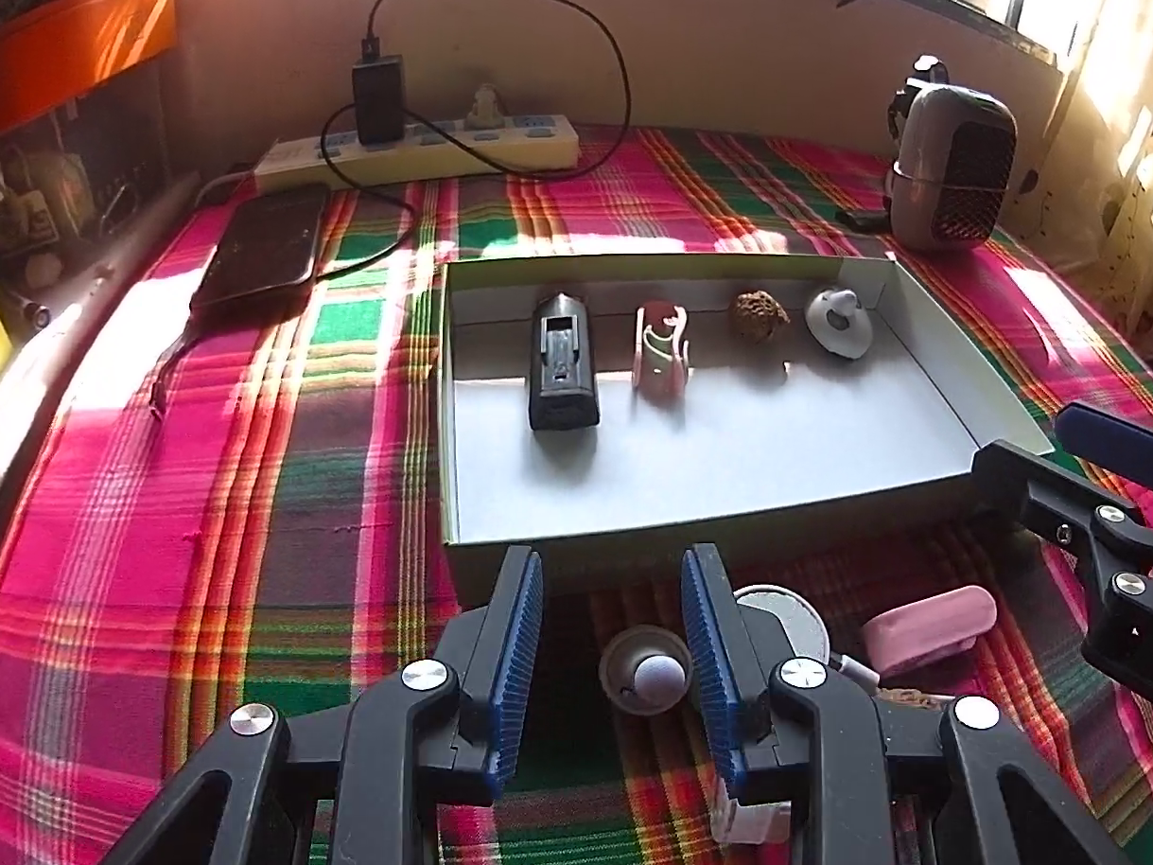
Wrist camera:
- Which would a lidar pulse from the camera bounce back from later: the pale ball at pixel (645, 679) or the small heater at pixel (954, 167)?
= the small heater
- If the box drawn around the power strip at pixel (421, 150) is expanded until it covers the pale ball at pixel (645, 679) too, which vertical edge of the box stays where it was, the right or left one?
= left
- Which way do you tap the brown walnut at pixel (759, 314), right or left in this view, to open the gap between it and the dark phone at pixel (264, 248)?
= right
- With equal real widths, which would appear wider in the image: the pale ball at pixel (645, 679) or the brown walnut at pixel (759, 314)?
= the pale ball
- If you average the pixel positions of the power strip at pixel (421, 150) and the small heater at pixel (954, 167), is the result to the left or right of the power strip at pixel (421, 150)?
= right
- Dragging both straight at the camera, does the brown walnut at pixel (759, 314) reach it before the power strip at pixel (421, 150)?
= yes
